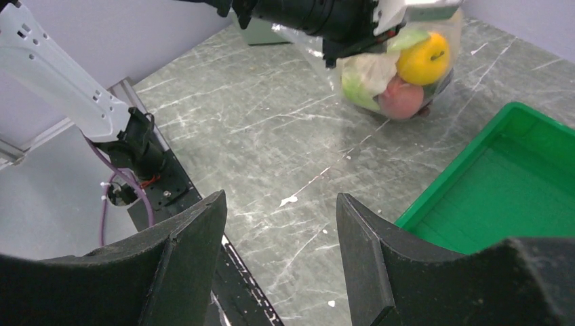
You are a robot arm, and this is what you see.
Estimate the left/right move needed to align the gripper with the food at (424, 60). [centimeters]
19.3 cm right

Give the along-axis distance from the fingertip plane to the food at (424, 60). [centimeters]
30.1 cm

